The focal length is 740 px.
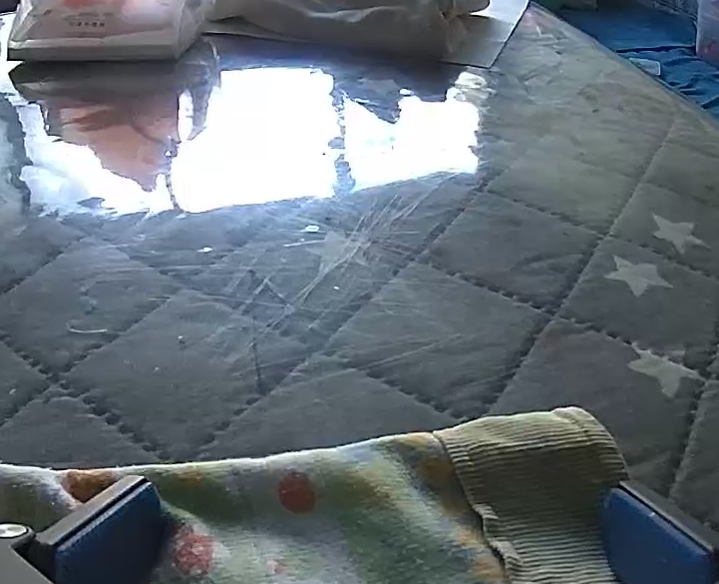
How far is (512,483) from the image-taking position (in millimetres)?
150

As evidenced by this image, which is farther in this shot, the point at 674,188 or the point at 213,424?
the point at 674,188

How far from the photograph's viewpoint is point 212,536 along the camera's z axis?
0.474ft

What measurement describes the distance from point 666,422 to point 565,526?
0.203 ft

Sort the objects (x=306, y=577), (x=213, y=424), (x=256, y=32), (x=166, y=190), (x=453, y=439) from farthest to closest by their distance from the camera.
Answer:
(x=256, y=32) → (x=166, y=190) → (x=213, y=424) → (x=453, y=439) → (x=306, y=577)

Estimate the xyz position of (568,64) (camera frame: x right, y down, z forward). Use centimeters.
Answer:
(12.5, -13.8, 42.1)

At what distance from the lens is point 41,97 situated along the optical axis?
37.9 cm

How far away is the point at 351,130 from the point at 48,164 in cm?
13.8

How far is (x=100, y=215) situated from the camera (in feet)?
0.885

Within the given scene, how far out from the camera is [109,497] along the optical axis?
117 mm

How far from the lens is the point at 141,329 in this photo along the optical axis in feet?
0.706

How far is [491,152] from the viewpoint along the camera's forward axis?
317 millimetres

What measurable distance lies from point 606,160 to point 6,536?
0.290m

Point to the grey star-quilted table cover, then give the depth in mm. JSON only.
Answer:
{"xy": [482, 321], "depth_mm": 221}

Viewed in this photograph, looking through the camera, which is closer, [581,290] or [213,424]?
[213,424]

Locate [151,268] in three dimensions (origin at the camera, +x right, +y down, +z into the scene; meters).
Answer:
(-0.070, -0.008, 0.241)

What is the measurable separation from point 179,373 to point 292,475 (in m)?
0.056

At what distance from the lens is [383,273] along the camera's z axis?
0.788 ft
